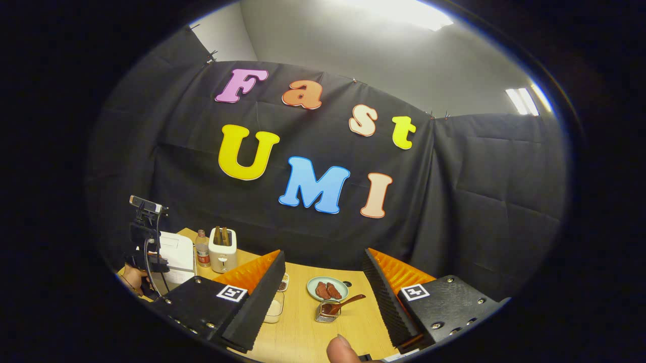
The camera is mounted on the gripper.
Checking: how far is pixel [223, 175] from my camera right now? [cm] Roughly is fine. 74 cm
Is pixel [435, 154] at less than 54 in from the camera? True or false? True
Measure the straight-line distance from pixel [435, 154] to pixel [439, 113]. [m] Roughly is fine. 0.62 m
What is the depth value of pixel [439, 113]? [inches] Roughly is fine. 43 in
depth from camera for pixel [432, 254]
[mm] 693 mm
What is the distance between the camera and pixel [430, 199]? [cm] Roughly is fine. 87 cm
